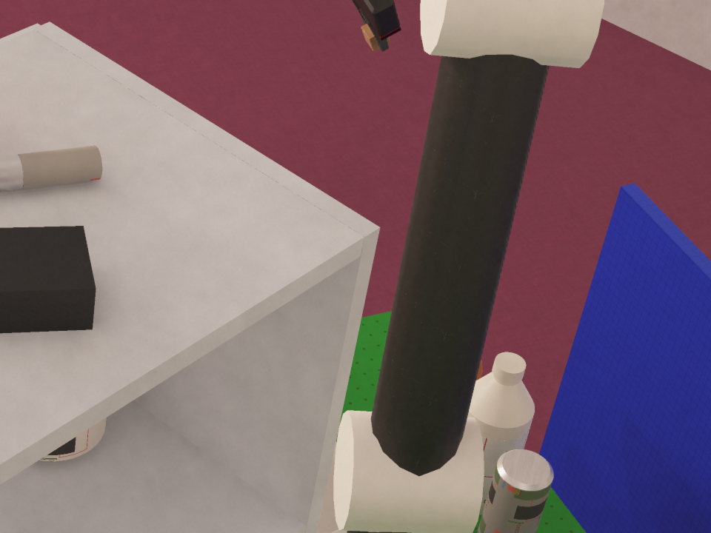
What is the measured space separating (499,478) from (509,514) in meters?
0.037

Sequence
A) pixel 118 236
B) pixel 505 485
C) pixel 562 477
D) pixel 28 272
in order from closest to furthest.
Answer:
1. pixel 28 272
2. pixel 118 236
3. pixel 505 485
4. pixel 562 477

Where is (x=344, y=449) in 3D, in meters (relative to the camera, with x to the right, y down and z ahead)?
(-0.010, 0.159, 1.549)

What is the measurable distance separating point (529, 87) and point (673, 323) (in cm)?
77.6

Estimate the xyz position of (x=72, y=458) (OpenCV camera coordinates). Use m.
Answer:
(-0.174, 0.118, 1.098)

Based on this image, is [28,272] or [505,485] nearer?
[28,272]

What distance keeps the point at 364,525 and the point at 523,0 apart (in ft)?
1.645

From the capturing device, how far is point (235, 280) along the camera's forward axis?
35.50 inches

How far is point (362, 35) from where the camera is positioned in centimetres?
396.2

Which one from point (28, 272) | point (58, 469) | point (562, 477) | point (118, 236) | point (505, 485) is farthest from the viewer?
point (562, 477)

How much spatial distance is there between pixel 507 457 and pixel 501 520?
5.8 cm

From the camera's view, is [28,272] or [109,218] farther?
[109,218]

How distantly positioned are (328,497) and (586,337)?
21.73 inches

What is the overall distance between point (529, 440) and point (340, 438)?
4.846 ft

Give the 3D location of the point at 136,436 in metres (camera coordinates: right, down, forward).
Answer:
(-0.138, 0.107, 1.122)

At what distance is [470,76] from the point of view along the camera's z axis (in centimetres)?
130.2

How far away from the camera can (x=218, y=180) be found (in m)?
0.967

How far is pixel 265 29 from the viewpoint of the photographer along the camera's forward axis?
154.13 inches

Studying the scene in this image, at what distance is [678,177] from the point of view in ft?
12.176

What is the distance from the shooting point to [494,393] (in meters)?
1.689

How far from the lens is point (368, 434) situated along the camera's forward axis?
1.511m

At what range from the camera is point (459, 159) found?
133.7 cm

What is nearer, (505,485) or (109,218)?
(109,218)
